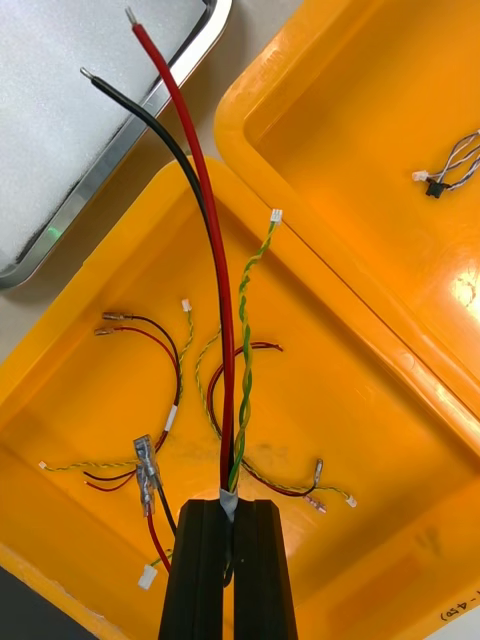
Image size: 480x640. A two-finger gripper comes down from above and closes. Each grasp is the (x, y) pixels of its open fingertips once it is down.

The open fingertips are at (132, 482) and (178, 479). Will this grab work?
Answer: Yes

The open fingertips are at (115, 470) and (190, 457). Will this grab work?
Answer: Yes

